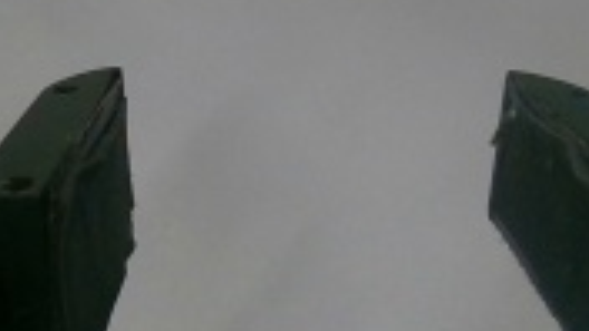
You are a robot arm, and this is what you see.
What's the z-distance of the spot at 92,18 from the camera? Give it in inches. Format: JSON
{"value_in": 8.5}
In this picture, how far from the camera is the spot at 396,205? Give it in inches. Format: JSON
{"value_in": 8.0}
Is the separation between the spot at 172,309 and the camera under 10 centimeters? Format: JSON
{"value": false}
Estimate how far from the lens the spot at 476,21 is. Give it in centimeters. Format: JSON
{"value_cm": 24.5}
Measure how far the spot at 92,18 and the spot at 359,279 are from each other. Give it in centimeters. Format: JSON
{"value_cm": 11.0}
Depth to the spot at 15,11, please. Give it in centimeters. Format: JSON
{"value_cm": 21.2}
